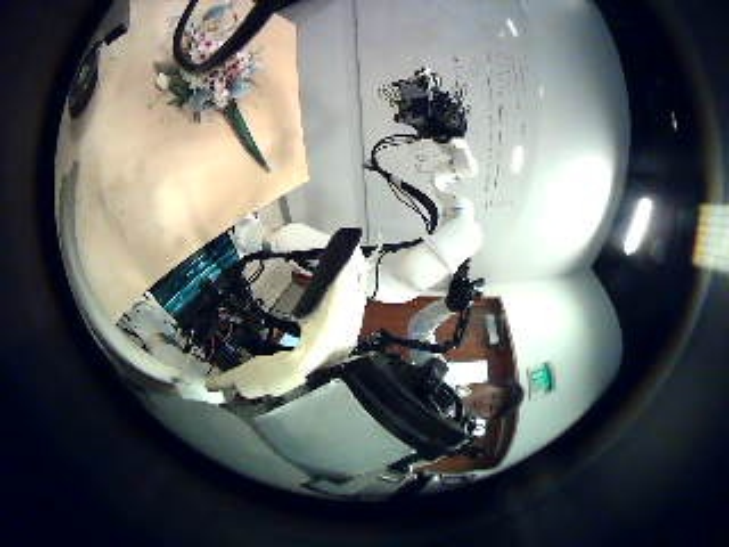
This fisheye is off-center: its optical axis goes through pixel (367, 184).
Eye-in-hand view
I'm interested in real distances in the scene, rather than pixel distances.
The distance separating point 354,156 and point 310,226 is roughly 82.4 cm.
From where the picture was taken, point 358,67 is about 101.2 cm away.
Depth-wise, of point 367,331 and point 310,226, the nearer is point 367,331.
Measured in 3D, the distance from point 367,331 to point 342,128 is 161.9 cm.
